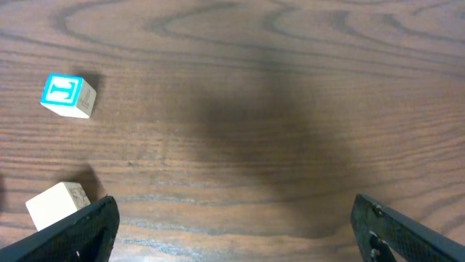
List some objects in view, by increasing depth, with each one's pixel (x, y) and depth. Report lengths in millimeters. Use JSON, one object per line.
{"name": "white cube block", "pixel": [62, 199], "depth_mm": 187}
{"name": "white cube block", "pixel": [65, 95], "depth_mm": 210}

